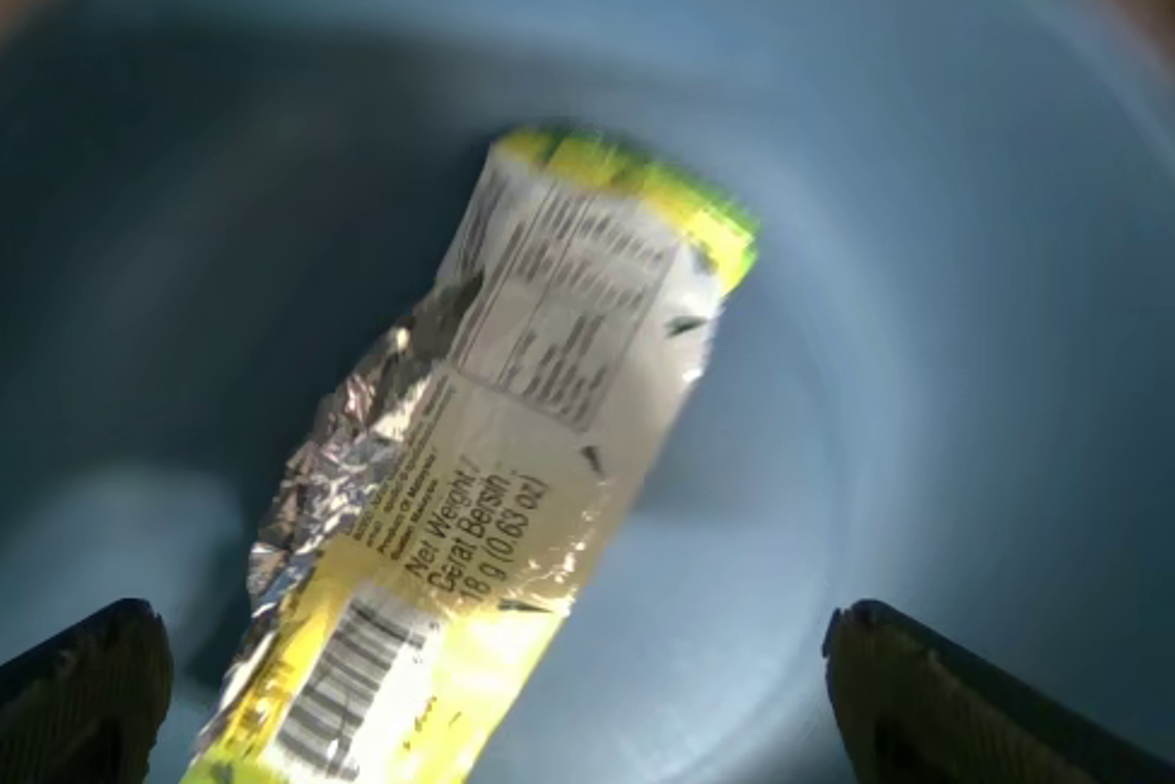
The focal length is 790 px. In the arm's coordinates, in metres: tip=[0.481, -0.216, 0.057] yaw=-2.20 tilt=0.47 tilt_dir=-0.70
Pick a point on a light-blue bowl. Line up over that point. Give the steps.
Light-blue bowl: at (963, 449)
Going straight down, the gripper lands at: (484, 594)
Gap right in the picture ≈ 0.084 m
Gap up in the picture ≈ 0.020 m
Picture right, in the arm's axes = (cos(yaw), sin(yaw)) = (cos(-2.20), sin(-2.20)) = (-0.589, -0.808)
Picture up, in the arm's axes = (-sin(yaw), cos(yaw)) = (0.808, -0.589)
Move = gap right × picture right + gap up × picture up = 0.084 × (-0.589, -0.808) + 0.020 × (0.808, -0.589) = (-0.033, -0.080) m
New position = tip + move = (0.481, -0.216) + (-0.033, -0.080) = (0.448, -0.296) m
Distance to move = √((-0.033)² + (-0.080)²) = 0.087 m
Lined up to begin with (within 0.02 m)? 0.087 ≥ 0.02, so no
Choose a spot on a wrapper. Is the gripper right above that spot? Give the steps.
Wrapper: at (471, 461)
Going straight down, the gripper lands at: (484, 594)
Gap right in the picture ≈ -0.002 m
Gap up in the picture ≈ 0.020 m
Picture right, in the arm's axes = (cos(yaw), sin(yaw)) = (cos(-2.20), sin(-2.20)) = (-0.589, -0.808)
Picture up, in the arm's axes = (-sin(yaw), cos(yaw)) = (0.808, -0.589)
Move = gap right × picture right + gap up × picture up = -0.002 × (-0.589, -0.808) + 0.020 × (0.808, -0.589) = (0.017, -0.010) m
New position = tip + move = (0.481, -0.216) + (0.017, -0.010) = (0.498, -0.226) m
Distance to move = √(0.017² + (-0.010)²) = 0.01972 m
Lined up (within 0.02 m)? 0.01972 < 0.02, so yes
